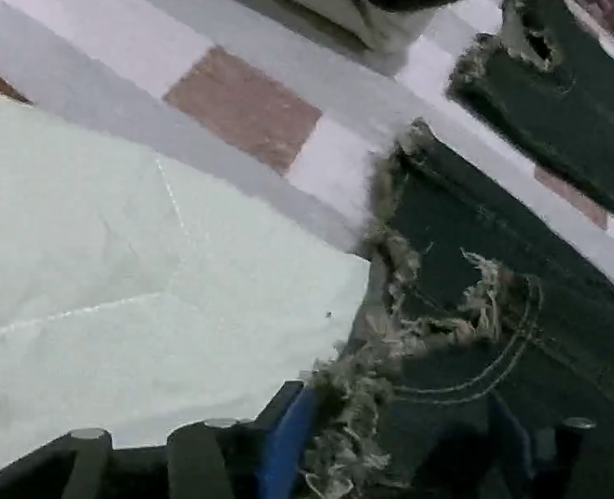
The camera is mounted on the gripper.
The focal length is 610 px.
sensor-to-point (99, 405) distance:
17.3 cm
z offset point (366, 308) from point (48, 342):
6.0 cm
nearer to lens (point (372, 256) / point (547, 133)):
Point (372, 256)
